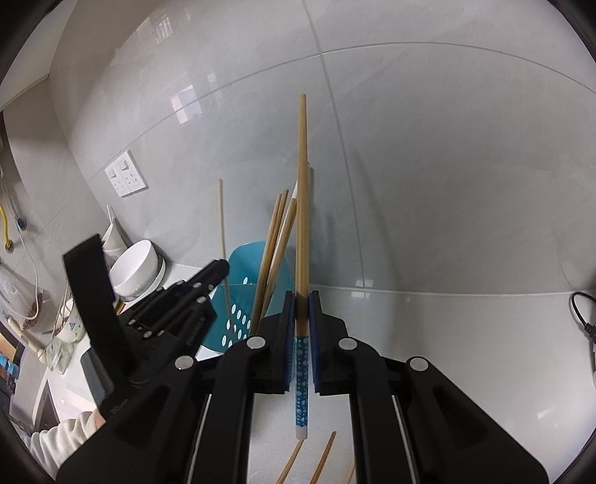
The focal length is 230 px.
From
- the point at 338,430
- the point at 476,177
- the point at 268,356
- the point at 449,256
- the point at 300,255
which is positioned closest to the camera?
the point at 268,356

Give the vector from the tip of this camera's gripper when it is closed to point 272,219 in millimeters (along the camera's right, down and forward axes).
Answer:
(-33, -63, 103)

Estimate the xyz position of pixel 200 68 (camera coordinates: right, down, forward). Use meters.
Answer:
(-0.116, -0.199, 0.183)

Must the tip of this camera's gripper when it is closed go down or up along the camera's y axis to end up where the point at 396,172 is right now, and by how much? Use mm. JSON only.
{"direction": "up", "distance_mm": 109}

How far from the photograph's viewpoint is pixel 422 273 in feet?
0.96

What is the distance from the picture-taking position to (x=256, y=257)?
0.32 metres

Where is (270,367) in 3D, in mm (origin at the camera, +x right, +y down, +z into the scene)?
(-11, 43, 71)

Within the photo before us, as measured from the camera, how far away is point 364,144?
0.663 ft

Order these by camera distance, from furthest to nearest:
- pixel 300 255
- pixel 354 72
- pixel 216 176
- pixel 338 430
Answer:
pixel 216 176 → pixel 338 430 → pixel 354 72 → pixel 300 255

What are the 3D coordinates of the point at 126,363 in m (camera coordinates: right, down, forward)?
(-0.104, 0.070, 0.091)

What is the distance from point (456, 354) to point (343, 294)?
0.20 metres

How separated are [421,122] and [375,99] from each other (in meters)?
0.05

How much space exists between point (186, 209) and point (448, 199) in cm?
40.0

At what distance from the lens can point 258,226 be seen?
13.30 inches

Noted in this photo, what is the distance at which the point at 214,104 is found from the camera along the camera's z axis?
0.704 ft

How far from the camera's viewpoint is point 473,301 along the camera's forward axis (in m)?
0.28

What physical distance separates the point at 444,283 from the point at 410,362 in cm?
28.1

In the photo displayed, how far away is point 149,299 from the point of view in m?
0.18

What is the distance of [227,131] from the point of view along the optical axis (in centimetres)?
23.8

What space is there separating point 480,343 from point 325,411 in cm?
23.2

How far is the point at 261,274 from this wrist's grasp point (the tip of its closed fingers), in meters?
0.12

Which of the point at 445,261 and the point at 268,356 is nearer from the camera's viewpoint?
the point at 268,356

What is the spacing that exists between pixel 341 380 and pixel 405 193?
0.682 feet

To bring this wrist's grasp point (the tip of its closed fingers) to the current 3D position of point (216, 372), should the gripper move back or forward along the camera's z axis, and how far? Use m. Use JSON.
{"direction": "back", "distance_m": 0.060}

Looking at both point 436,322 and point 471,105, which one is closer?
point 471,105

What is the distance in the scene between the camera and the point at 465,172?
17.8 centimetres
